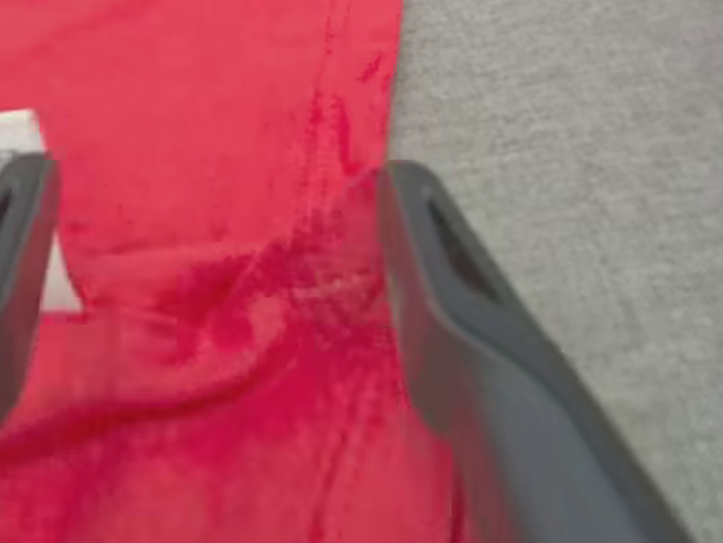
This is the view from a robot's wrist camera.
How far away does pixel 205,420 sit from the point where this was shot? approx. 0.143 meters
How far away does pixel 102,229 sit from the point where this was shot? approx. 0.166 meters
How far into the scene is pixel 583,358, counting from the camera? approx. 0.141 meters
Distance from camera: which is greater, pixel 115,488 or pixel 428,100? pixel 428,100
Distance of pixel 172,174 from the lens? approx. 0.173 meters
